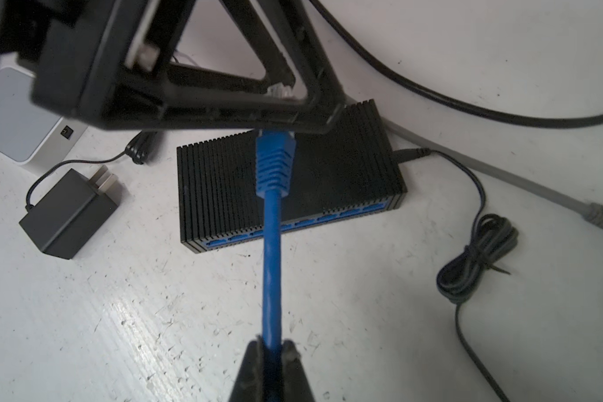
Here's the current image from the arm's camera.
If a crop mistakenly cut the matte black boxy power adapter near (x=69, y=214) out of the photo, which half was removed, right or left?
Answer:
left
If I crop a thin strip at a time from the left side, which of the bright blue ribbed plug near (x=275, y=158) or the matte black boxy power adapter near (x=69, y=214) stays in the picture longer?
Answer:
the bright blue ribbed plug
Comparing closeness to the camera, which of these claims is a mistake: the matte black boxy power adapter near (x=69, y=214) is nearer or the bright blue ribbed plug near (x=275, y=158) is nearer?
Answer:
the matte black boxy power adapter is nearer
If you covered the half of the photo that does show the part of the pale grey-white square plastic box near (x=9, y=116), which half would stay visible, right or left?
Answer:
right
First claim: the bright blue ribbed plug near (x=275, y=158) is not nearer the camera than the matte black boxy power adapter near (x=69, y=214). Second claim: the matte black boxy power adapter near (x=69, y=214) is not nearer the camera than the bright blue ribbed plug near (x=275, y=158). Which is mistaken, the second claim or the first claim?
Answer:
the first claim
